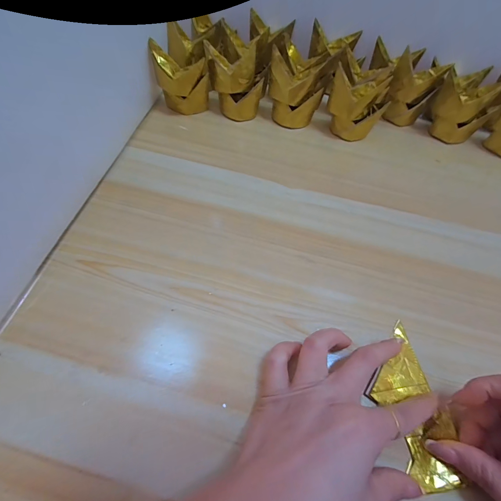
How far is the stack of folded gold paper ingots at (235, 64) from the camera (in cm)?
34.0
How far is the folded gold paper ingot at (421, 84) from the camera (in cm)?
34.8
